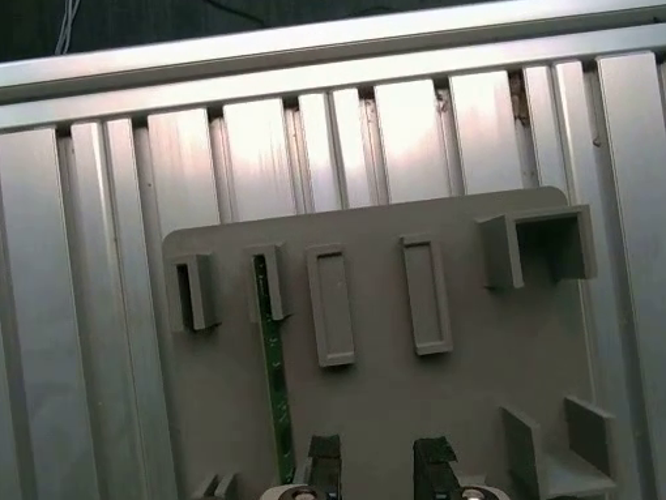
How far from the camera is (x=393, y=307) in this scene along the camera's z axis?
0.847ft

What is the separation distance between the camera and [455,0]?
1.136m

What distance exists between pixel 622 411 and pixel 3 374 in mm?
320

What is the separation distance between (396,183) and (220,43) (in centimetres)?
11.7

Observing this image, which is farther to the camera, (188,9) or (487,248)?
(188,9)

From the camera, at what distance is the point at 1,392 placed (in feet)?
0.871

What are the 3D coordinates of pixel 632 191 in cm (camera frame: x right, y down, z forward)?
(15.8, -3.1, 26.8)

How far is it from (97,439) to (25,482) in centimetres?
4.3

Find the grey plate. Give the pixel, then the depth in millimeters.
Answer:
(374, 390), 257 millimeters

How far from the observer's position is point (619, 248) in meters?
0.267

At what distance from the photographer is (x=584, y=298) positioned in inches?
10.41

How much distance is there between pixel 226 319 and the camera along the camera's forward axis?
26.0 cm

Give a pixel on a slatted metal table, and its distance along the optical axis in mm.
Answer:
[62,333], 267 mm

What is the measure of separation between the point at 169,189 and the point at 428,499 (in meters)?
0.205

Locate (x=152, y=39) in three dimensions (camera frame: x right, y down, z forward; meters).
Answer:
(-0.395, -0.460, 1.143)

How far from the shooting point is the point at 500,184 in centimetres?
26.7

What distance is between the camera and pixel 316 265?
0.250m

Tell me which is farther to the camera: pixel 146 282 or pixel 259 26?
pixel 259 26

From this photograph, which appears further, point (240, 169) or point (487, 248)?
point (240, 169)

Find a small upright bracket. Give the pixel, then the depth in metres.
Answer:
(278, 291), 0.238 metres
